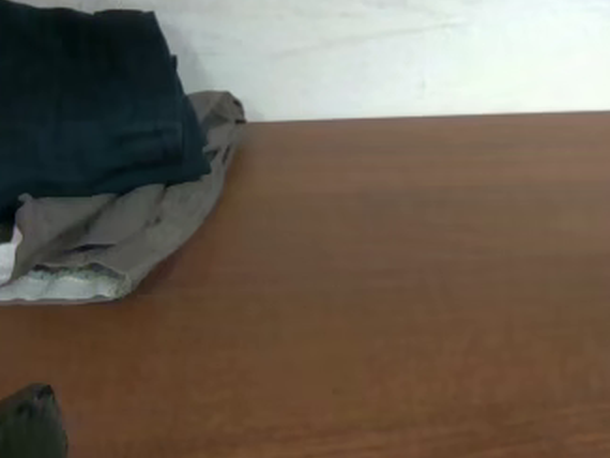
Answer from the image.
Operator: I need to know if the spot at [327, 351] is closer than 600 mm to the camera. Write 1 for yes and 0 for no.
Robot: 1
Operator: The spot at [220, 402]: less than 200 mm from camera? Write 1 for yes and 0 for no.
Robot: 0
Operator: Which is closer to the camera if you compare the spot at [96, 94] and the spot at [194, 55]?
Robot: the spot at [96, 94]
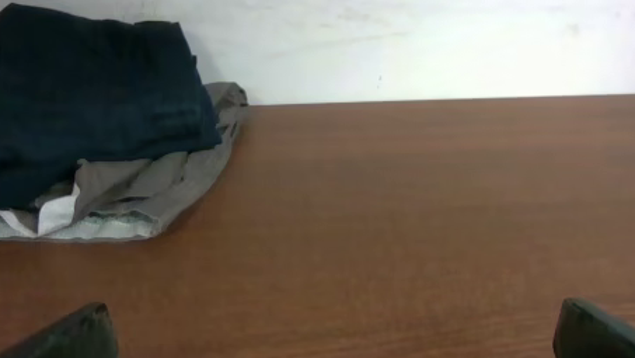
Operator: I need to know if the spot at [177, 104] is closer than 300 mm to the camera. Write 1 for yes and 0 for no.
Robot: 0
Operator: The spot at [237, 357]: less than 200 mm from camera? Write 1 for yes and 0 for no.
Robot: 0
Operator: Which is closer to the camera if you compare the spot at [25, 105] and the spot at [335, 138]?
Robot: the spot at [25, 105]
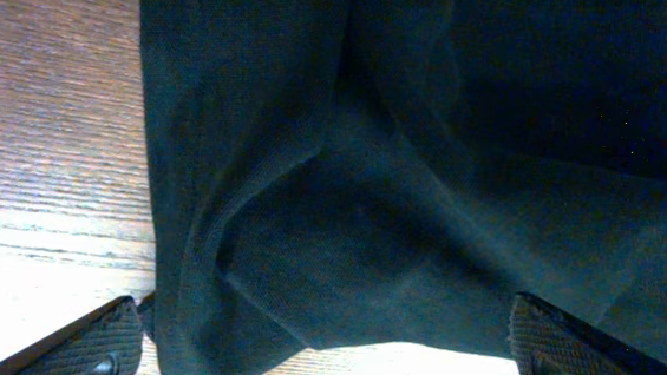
Operator: I need to know if the spot at [551, 295] is closer than 260 mm to the camera. Write 1 for yes and 0 for no.
Robot: 1
Operator: The spot at [267, 56]: less than 280 mm from camera? Write 1 for yes and 0 for no.
Robot: 1
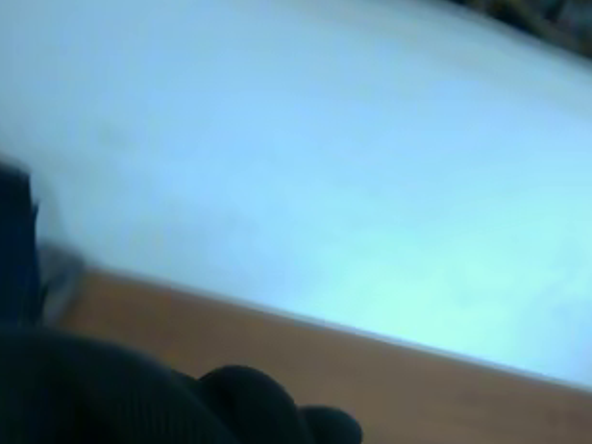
Operator: I need to know if the spot at [352, 233] is closer than 1600 mm to the camera. Write 1 for yes and 0 for no.
Robot: 1
Operator: The spot at [325, 189]: less than 1500 mm from camera? Write 1 for yes and 0 for no.
Robot: 1
